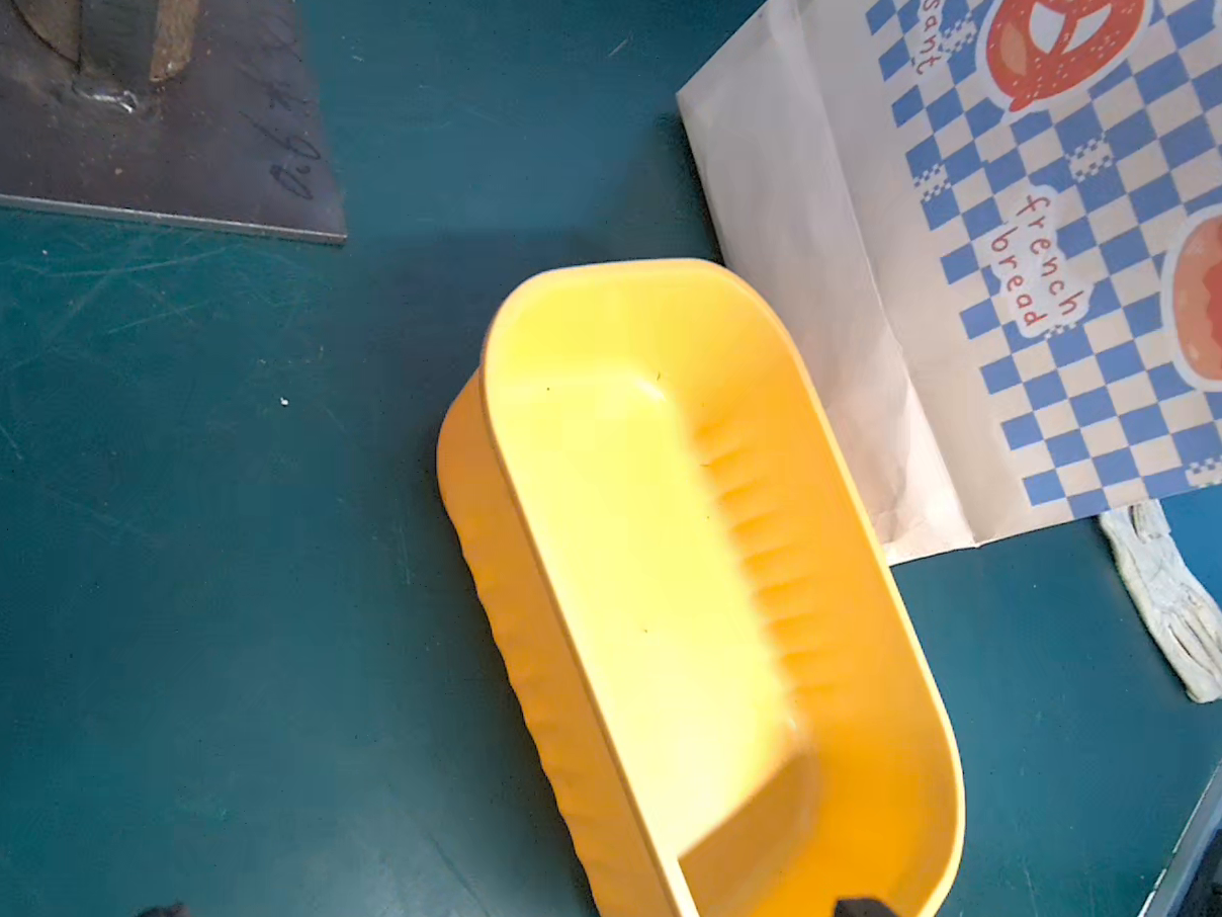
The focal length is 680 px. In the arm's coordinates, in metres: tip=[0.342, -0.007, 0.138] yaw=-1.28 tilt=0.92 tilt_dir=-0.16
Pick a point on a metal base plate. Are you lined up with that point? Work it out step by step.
Metal base plate: pixel (252, 133)
Going straight down, the gripper lands at: (303, 821)
Offset right in the image: about -0.042 m
Offset up in the image: about 0.214 m
Image right, in the arm's axes = (cos(yaw), sin(yaw)) = (cos(-1.28), sin(-1.28)) = (0.287, -0.958)
Image up, in the arm's axes = (-sin(yaw), cos(yaw)) = (0.958, 0.287)
Move = offset right * image right + offset up * image up = -0.042 * (0.287, -0.958) + 0.214 * (0.958, 0.287) = (0.193, 0.102) m
New position = tip + move = (0.342, -0.007) + (0.193, 0.102) = (0.535, 0.095) m
Length of the move = sqrt(0.193^2 + 0.102^2) = 0.218 m
Lined up (within 0.02 m)? 0.218 >= 0.02, so no
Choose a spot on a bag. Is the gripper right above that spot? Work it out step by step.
Bag: pixel (1137, 185)
Going straight down, the gripper lands at: (303, 821)
Offset right in the image: about 0.243 m
Offset up in the image: about 0.203 m
Image right, in the arm's axes = (cos(yaw), sin(yaw)) = (cos(-1.28), sin(-1.28)) = (0.287, -0.958)
Image up, in the arm's axes = (-sin(yaw), cos(yaw)) = (0.958, 0.287)
Move = offset right * image right + offset up * image up = 0.243 * (0.287, -0.958) + 0.203 * (0.958, 0.287) = (0.264, -0.175) m
New position = tip + move = (0.342, -0.007) + (0.264, -0.175) = (0.606, -0.182) m
Length of the move = sqrt(0.264^2 + (-0.175)^2) = 0.317 m
Lined up (within 0.02 m)? 0.317 >= 0.02, so no
